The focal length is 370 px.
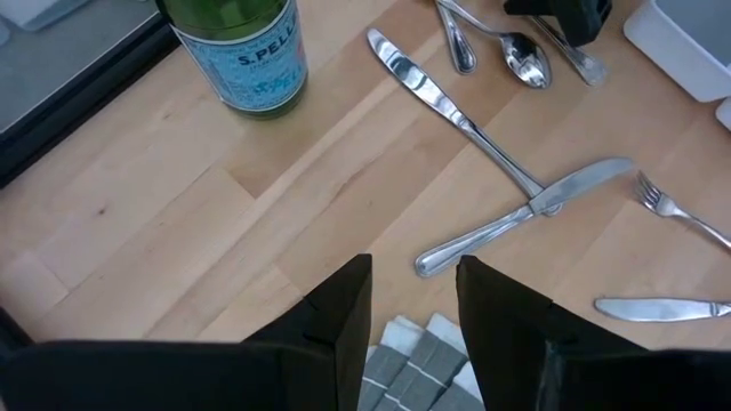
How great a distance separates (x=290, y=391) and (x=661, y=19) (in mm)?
417

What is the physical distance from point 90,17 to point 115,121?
0.092 meters

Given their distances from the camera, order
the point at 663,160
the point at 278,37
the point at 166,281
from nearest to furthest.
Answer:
the point at 278,37, the point at 166,281, the point at 663,160

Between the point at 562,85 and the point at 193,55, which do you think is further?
the point at 562,85

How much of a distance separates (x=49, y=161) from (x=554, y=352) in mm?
380

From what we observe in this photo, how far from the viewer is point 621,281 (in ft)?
1.051

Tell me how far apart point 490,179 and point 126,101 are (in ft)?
1.047

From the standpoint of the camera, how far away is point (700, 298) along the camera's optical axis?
32.4 centimetres

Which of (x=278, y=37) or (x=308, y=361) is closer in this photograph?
(x=308, y=361)

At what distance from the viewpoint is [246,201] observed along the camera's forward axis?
305mm

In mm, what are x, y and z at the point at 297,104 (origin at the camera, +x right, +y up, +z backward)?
(-62, 91, -321)

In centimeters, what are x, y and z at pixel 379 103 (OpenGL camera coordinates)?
(1.0, 9.4, -32.7)

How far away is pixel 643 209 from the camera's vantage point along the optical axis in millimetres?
332

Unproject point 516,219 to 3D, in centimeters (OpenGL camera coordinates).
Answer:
(12.8, -0.9, -31.9)

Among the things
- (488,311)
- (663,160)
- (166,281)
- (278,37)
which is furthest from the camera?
(663,160)

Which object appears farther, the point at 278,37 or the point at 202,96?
the point at 202,96

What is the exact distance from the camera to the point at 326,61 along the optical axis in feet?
1.078

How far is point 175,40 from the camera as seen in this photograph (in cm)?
31.7

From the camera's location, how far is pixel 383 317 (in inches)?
11.82

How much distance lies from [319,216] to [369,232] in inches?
1.73

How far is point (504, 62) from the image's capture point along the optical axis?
343 mm

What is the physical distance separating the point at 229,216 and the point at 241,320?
84 millimetres

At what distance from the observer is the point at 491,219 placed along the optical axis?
320 millimetres
